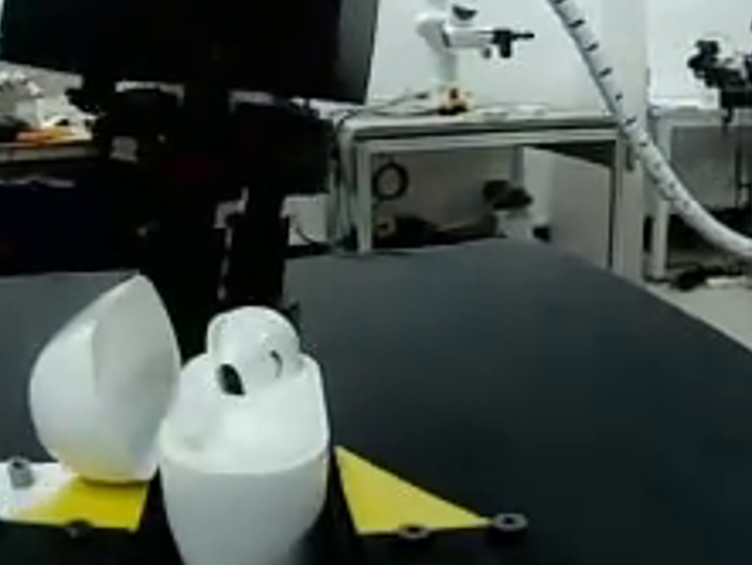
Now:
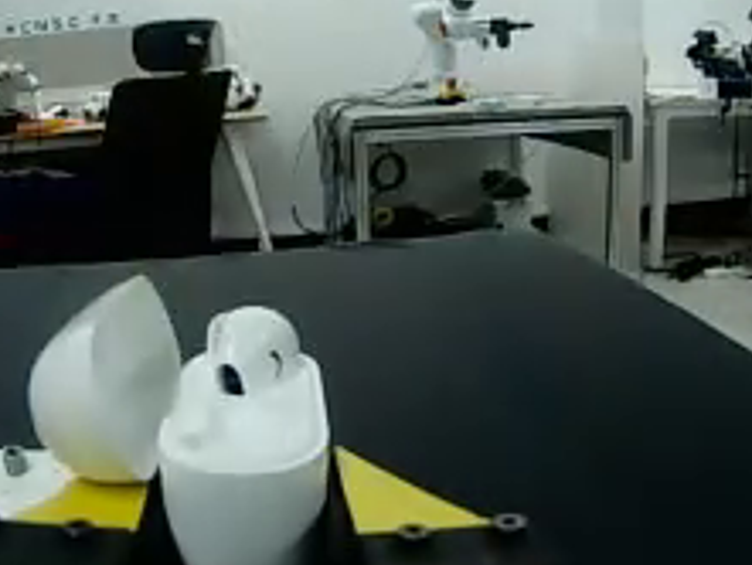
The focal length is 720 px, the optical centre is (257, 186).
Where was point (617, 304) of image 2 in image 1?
[623, 311]
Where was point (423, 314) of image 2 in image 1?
[435, 324]
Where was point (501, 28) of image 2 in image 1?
[504, 38]
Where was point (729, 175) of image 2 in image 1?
[731, 185]
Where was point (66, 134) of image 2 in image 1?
[67, 143]
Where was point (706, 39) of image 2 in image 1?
[708, 49]
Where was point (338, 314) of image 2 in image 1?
[342, 322]
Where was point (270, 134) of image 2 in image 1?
hidden
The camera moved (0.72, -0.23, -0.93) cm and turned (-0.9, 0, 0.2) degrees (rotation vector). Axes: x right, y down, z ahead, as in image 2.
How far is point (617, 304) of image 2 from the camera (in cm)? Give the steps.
Same point in image 1: (623, 311)
Lens distortion: too large to triangulate
Depth ≈ 49.0 cm
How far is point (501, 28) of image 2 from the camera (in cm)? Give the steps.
Same point in image 1: (504, 38)
Lens distortion: too large to triangulate
Depth ≈ 249.5 cm
